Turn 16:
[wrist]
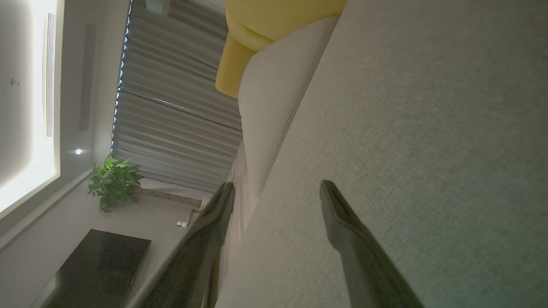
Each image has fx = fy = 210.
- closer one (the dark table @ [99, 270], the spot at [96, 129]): The dark table @ [99, 270].
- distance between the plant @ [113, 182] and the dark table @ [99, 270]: 1.255 m.
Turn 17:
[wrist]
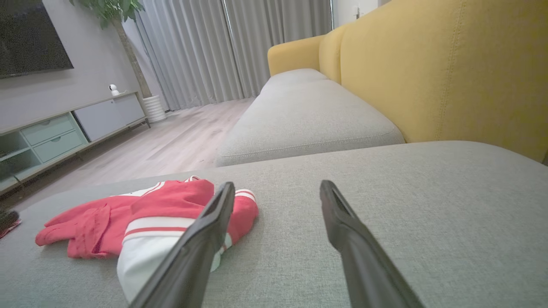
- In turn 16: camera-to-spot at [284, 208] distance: 0.292 m.
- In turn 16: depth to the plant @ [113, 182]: 2.931 m.
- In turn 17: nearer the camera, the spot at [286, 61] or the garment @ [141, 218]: The garment @ [141, 218].
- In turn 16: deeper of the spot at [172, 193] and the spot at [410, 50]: The spot at [172, 193].
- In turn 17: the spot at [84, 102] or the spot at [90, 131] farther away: The spot at [84, 102].
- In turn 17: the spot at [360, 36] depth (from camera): 0.932 m.
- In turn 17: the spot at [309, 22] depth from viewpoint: 3.062 m.
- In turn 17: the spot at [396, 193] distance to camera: 0.266 m.
